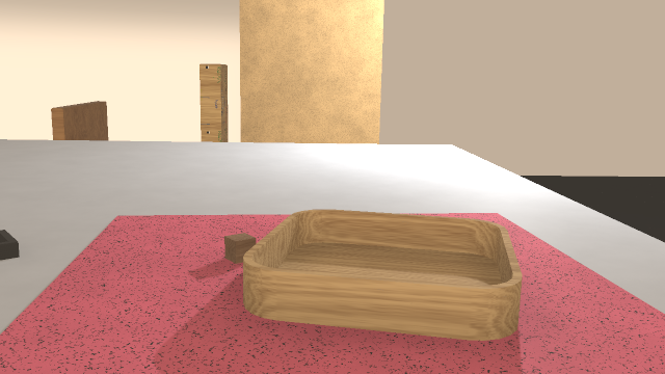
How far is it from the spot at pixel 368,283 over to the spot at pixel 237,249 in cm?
17.5 cm.
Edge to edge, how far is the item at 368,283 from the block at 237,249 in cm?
2.2 cm.
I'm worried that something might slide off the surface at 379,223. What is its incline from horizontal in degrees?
90 deg.
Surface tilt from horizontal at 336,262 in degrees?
0 deg.
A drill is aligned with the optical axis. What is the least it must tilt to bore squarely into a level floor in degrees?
79 deg.
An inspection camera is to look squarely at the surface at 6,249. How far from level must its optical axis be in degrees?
1 deg.
